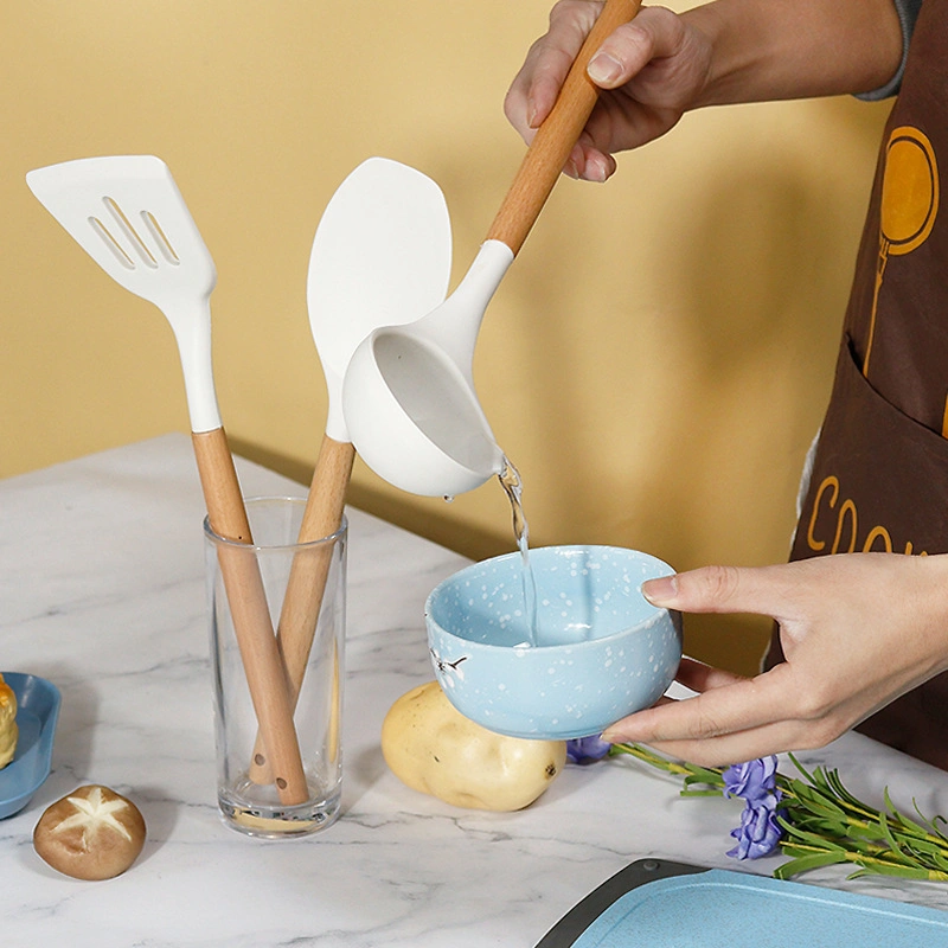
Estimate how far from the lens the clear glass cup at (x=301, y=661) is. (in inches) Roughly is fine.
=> 36 inches
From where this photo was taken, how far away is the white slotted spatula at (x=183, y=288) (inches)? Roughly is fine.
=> 34 inches
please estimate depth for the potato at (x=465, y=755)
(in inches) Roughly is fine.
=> 37 inches
